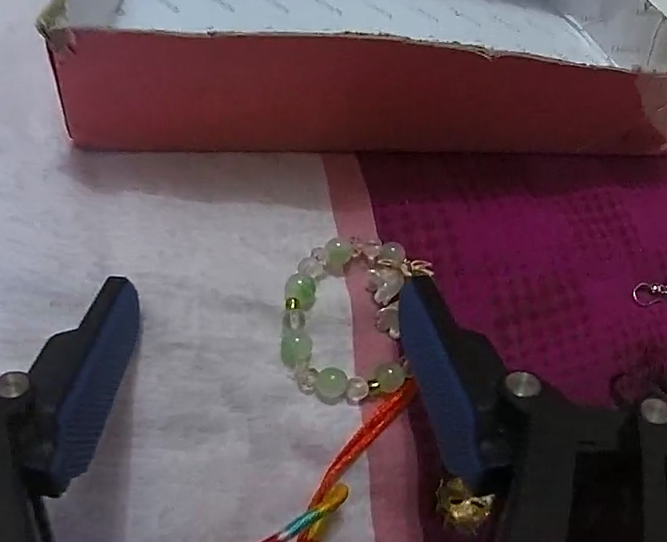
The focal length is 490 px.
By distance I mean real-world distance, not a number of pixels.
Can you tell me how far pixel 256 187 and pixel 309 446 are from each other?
0.078m

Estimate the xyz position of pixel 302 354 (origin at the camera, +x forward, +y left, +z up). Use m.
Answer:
(0.124, 0.007, -0.021)

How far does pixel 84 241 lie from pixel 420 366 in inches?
3.73

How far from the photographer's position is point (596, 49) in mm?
242

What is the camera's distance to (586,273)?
5.95 inches

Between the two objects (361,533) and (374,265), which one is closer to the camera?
(361,533)

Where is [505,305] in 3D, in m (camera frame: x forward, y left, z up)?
(0.140, -0.051, -0.012)

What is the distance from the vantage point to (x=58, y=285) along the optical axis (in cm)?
11.7

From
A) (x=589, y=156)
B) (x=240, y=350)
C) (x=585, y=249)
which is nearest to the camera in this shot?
(x=240, y=350)

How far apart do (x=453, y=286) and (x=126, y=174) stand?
0.341 ft

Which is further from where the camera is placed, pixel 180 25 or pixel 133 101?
pixel 180 25

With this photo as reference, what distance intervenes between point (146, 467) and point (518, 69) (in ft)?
0.488

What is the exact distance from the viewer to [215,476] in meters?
0.106

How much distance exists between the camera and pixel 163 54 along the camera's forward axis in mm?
114

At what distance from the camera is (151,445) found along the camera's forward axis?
4.15 inches

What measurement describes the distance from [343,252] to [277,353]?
0.035 meters

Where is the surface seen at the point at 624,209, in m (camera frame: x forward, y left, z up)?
(0.170, -0.116, 0.018)

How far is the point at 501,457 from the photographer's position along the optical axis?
0.074 metres

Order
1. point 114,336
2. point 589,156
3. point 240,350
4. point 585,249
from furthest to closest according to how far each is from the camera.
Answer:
point 589,156
point 585,249
point 240,350
point 114,336

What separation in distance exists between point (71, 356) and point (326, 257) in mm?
76

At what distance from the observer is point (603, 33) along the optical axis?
0.237 meters

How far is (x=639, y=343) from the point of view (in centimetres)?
14.2

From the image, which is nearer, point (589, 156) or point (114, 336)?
point (114, 336)
